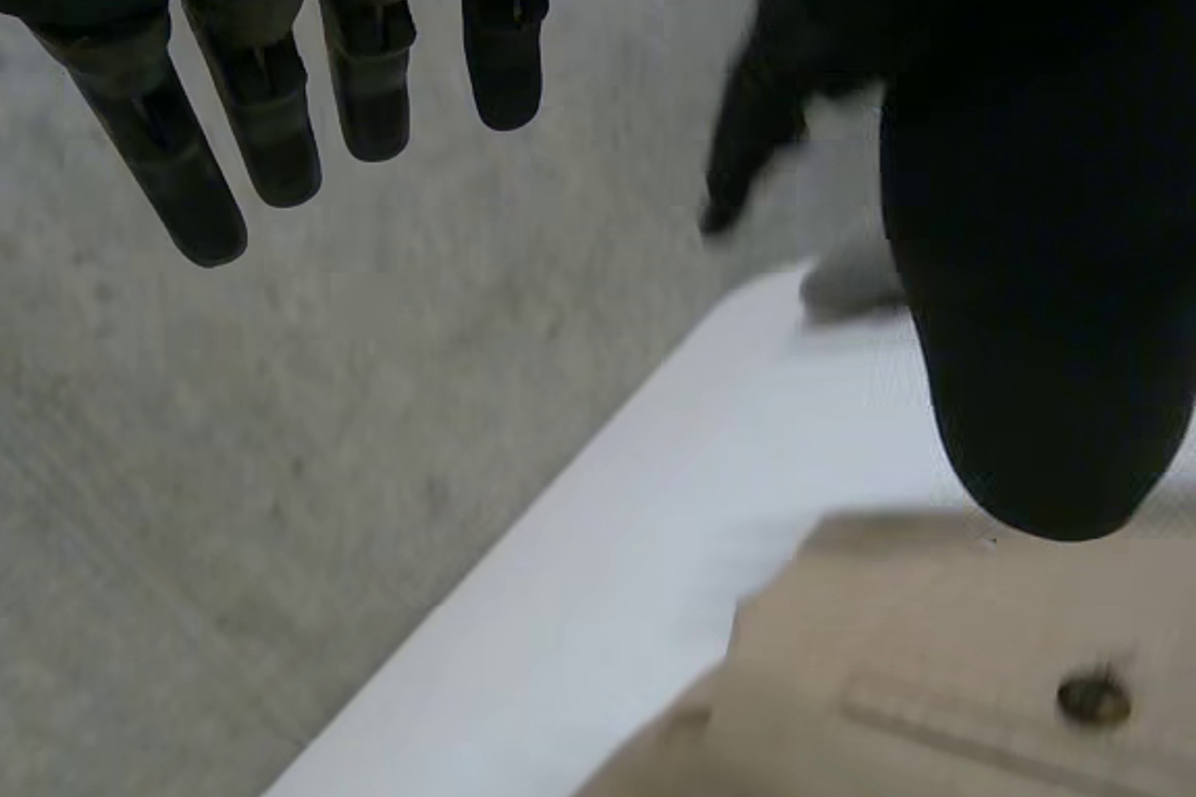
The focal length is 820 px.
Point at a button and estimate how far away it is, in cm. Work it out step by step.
Location: (1093, 700)
Edge pixels: (1085, 671), (1101, 727)
Size in pixels = sqrt((1101 - 1085)^2 + (727 - 671)^2) = 58 px
Physical size: about 1.9 cm
Depth = focal length * physical size / size in pixels = 820 * 1.9 / 58 = 26.9 cm
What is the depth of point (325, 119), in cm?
68.8
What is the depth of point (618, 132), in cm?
86.7
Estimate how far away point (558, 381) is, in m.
0.79
